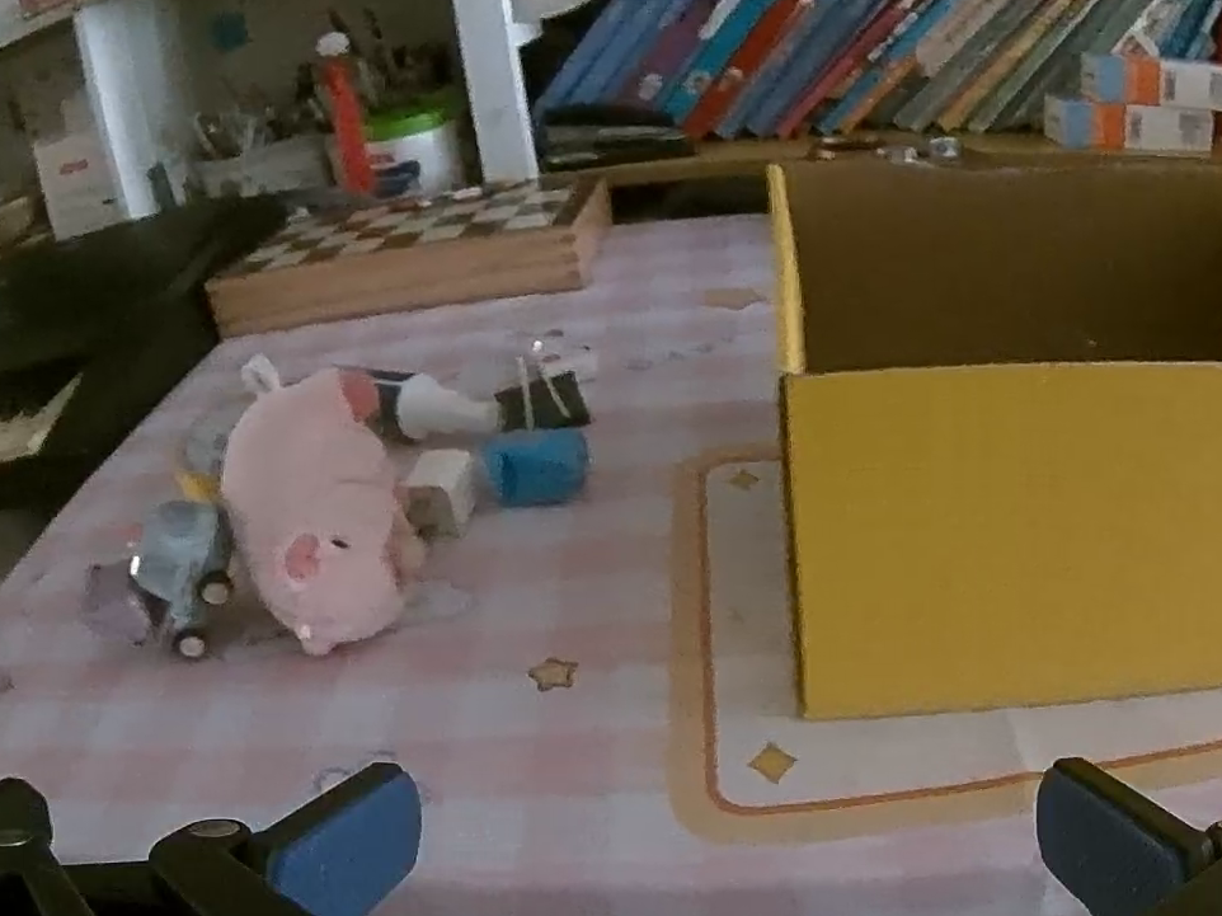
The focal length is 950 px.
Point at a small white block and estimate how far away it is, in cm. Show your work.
Location: (442, 474)
Edge pixels: (440, 450), (440, 535)
Apparent size = 535 - 450 = 85 px
True size ≈ 3.6 cm
Depth = focal length * true size / apparent size = 950 * 3.6 / 85 = 40.2 cm
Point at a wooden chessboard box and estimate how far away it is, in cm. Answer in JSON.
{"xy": [512, 239], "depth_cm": 58.5}
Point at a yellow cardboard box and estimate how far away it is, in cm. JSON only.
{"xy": [1119, 428], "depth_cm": 22.3}
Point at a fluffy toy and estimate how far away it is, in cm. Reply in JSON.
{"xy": [329, 543], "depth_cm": 30.9}
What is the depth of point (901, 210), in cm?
39.6
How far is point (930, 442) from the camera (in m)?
0.227
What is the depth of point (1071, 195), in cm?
39.0
